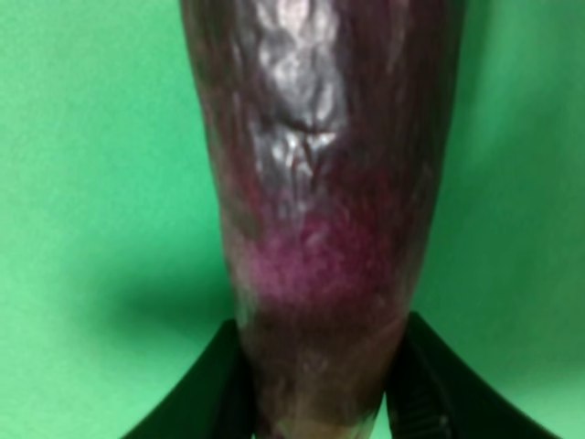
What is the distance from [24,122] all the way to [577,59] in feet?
0.378

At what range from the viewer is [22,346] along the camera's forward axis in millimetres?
135

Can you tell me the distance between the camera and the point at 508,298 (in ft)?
0.453

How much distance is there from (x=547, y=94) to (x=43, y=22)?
4.09 inches

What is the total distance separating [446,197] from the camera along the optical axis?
4.97 inches

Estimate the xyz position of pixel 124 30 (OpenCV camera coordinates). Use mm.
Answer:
(-33, -37, 111)

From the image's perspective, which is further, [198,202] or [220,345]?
[198,202]

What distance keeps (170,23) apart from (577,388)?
0.435 feet

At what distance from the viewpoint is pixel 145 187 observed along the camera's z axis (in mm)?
122

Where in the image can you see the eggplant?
[320,183]

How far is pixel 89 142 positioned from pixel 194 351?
5.5 cm

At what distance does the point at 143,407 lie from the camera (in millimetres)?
142

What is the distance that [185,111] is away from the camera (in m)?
0.116

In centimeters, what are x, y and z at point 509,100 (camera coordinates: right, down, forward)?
(4.6, -2.5, 11.9)

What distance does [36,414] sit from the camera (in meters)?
0.142

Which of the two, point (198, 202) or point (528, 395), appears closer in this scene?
point (198, 202)

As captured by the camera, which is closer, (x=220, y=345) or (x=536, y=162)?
(x=220, y=345)

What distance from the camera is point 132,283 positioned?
0.130 m
